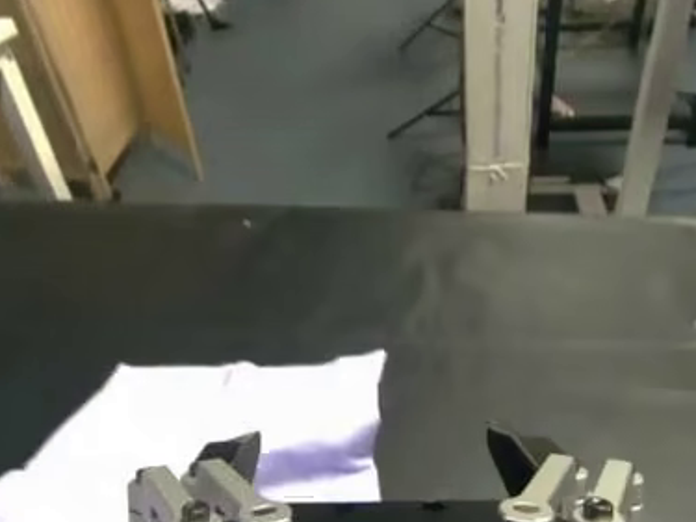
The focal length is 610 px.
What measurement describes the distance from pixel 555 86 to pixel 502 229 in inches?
94.28

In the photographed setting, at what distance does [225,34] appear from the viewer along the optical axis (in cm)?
364.3

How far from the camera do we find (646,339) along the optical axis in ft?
1.017

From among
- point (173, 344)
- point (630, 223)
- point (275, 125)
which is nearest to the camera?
point (173, 344)

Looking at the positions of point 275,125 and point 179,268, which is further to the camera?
point 275,125

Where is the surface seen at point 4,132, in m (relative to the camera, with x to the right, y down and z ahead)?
(-1.160, -0.431, 2.084)

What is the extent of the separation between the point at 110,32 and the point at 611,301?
7.264 ft

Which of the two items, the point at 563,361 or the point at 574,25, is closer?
the point at 563,361

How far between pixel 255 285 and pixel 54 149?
1.865 metres

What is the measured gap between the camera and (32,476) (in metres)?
0.274

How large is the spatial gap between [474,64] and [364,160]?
1189 mm

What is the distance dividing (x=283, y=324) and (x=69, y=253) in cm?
18.3

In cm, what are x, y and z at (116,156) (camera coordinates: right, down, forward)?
(-83.4, -37.1, 222.0)

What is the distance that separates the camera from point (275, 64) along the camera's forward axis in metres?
3.142

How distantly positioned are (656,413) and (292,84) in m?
2.803

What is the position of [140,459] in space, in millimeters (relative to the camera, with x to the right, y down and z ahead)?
(-97, 92, 279)

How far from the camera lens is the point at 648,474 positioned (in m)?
0.249

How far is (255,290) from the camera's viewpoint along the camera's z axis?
37.6 cm

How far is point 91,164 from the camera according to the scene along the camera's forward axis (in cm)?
200.0

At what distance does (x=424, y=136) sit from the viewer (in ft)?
7.597

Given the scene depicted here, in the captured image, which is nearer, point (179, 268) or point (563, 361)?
point (563, 361)

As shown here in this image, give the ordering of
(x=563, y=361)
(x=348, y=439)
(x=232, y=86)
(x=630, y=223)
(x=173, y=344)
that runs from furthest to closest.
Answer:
(x=232, y=86) > (x=630, y=223) > (x=173, y=344) > (x=563, y=361) > (x=348, y=439)

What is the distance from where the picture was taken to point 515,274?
36.2 cm
